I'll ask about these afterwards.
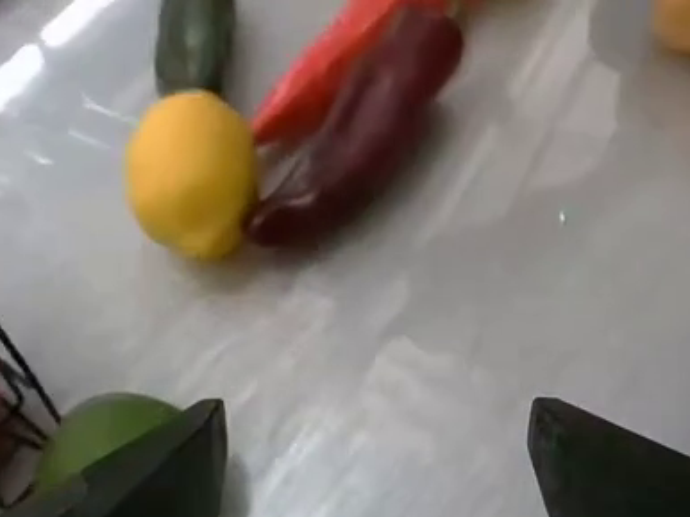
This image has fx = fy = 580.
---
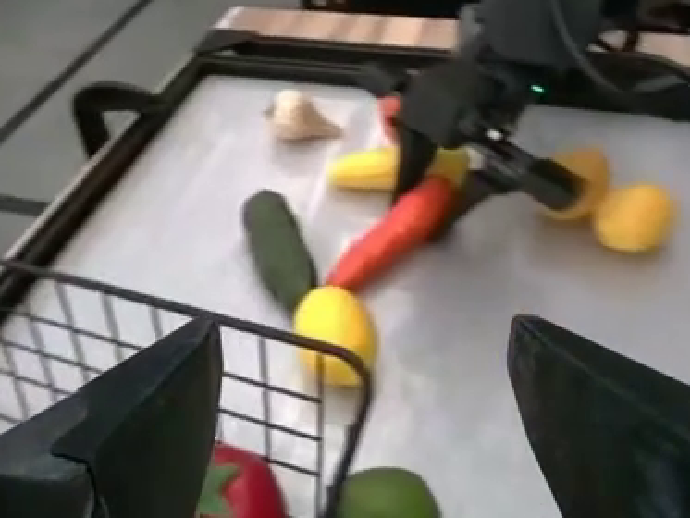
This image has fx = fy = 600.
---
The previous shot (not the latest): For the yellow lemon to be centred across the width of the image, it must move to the right.
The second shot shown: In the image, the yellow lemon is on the right.
